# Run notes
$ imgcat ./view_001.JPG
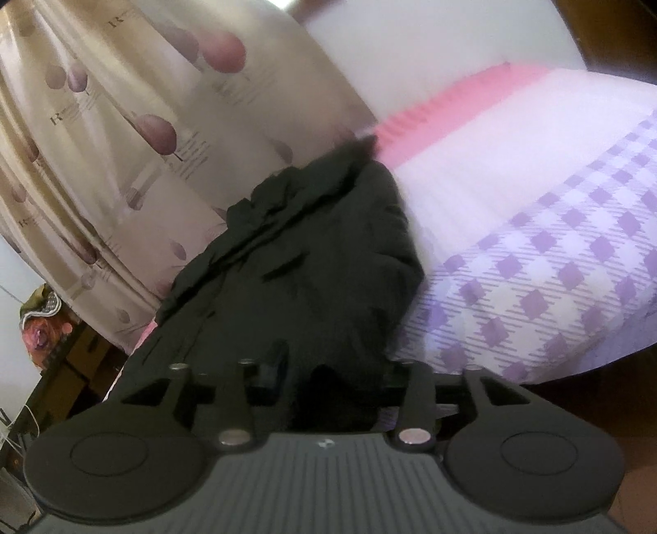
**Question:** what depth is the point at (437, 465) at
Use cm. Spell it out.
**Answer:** Five centimetres.

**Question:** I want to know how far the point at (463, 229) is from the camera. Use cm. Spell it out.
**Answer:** Twenty centimetres.

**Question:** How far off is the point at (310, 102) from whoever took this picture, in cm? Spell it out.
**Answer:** Sixty-two centimetres.

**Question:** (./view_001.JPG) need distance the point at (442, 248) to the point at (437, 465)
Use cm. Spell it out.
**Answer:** Seventeen centimetres.

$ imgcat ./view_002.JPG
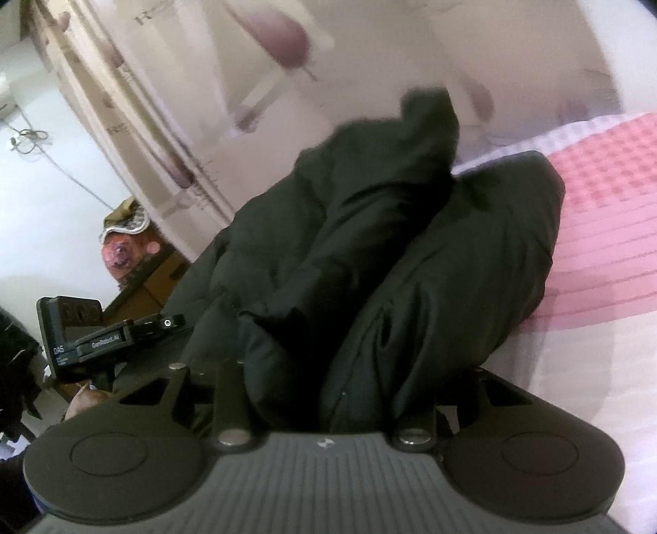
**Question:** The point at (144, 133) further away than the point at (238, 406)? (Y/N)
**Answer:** Y.

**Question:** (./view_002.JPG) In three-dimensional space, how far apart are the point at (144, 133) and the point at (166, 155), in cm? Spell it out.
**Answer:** Twelve centimetres.

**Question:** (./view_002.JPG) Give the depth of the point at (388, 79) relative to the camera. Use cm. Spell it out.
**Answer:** Forty centimetres.

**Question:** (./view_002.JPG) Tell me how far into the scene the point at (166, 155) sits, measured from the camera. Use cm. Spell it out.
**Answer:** Seventy-nine centimetres.

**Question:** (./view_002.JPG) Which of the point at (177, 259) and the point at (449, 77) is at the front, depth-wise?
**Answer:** The point at (449, 77).

